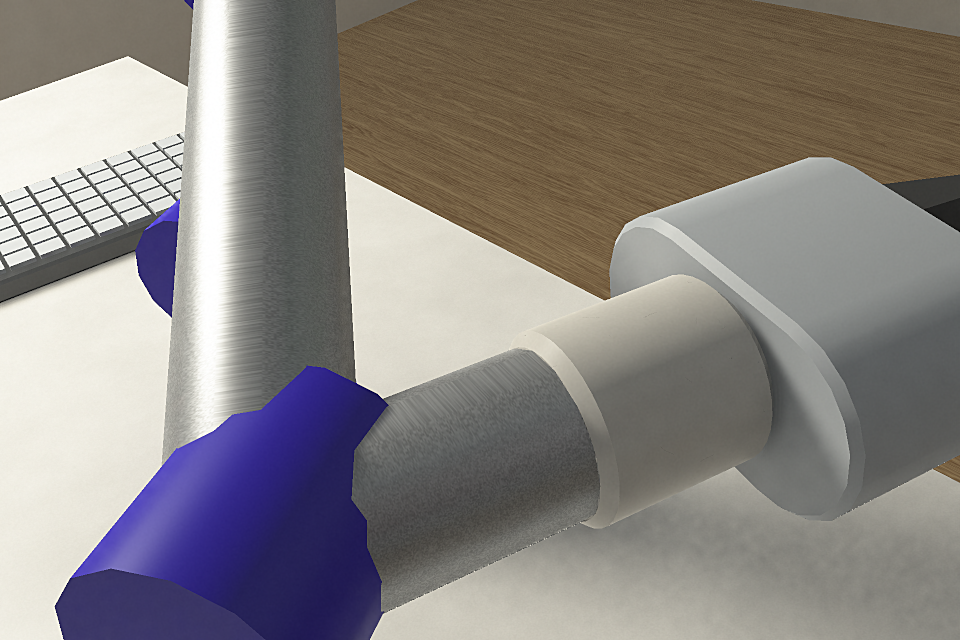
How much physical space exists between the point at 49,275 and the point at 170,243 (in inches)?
11.30

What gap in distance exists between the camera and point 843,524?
432 millimetres

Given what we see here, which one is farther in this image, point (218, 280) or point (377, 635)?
point (377, 635)

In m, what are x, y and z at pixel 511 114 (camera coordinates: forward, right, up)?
(2.988, 0.088, 0.577)

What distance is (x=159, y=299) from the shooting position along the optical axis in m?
0.439

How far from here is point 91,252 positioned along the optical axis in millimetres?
673

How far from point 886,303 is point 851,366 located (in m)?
0.021

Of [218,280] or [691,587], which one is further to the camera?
[691,587]

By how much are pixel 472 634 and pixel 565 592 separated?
1.60 inches

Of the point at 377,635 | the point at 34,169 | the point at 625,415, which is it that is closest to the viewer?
the point at 625,415

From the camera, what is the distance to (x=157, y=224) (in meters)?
0.415

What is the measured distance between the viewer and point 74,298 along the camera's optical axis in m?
0.651

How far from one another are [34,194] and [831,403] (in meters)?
0.652

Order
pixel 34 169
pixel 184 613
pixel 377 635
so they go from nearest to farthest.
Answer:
pixel 184 613, pixel 377 635, pixel 34 169

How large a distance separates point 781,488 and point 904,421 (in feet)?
0.120

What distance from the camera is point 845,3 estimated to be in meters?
3.274

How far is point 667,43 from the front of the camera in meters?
3.285

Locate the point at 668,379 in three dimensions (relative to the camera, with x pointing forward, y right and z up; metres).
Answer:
(0.232, 0.041, -0.013)

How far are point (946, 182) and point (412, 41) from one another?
339.5cm

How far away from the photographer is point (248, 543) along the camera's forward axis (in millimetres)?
192

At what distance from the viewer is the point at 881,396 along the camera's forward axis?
0.228 meters

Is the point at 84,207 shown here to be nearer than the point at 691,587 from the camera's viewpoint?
No

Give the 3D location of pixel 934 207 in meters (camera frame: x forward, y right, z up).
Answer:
(0.297, 0.127, 0.031)
